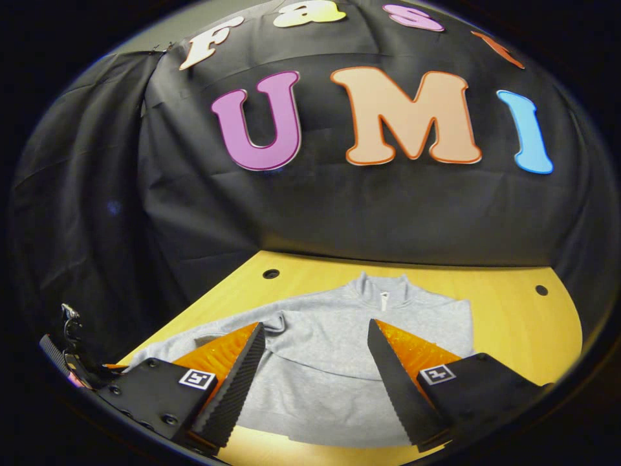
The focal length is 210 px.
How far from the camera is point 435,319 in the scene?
36.3 cm

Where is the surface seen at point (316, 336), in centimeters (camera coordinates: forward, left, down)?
(38.7, -1.2, 24.7)

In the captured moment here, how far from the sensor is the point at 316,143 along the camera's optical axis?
1.648 feet

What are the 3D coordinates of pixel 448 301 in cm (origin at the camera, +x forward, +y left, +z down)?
(39.5, -33.3, 18.6)

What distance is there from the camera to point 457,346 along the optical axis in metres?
0.27

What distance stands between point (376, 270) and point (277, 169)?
0.45 m

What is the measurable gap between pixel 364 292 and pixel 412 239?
8.70 inches

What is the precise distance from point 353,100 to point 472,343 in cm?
68.0

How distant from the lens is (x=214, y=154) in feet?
1.88

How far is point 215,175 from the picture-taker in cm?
61.2

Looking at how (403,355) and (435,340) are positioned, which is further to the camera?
(435,340)

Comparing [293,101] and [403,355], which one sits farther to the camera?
[293,101]

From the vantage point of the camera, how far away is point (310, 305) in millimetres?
482

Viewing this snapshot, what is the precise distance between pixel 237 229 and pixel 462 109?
85.2cm

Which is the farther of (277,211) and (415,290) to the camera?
(277,211)

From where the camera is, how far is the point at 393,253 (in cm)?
58.2

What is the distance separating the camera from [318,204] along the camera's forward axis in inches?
23.38
